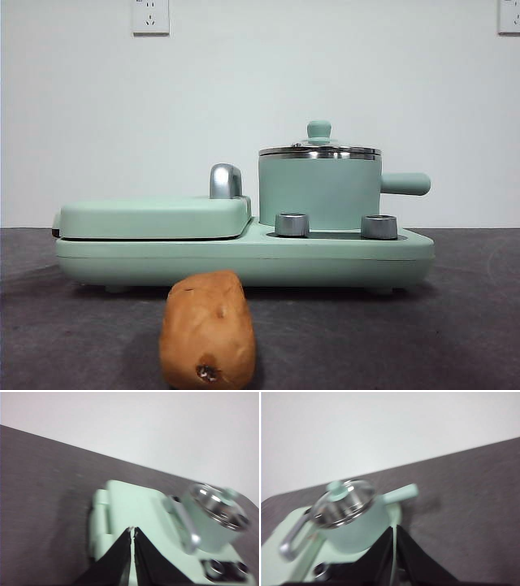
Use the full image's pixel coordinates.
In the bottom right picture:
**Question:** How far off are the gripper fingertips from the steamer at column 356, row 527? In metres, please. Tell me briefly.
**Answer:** My estimate: 0.243 m.

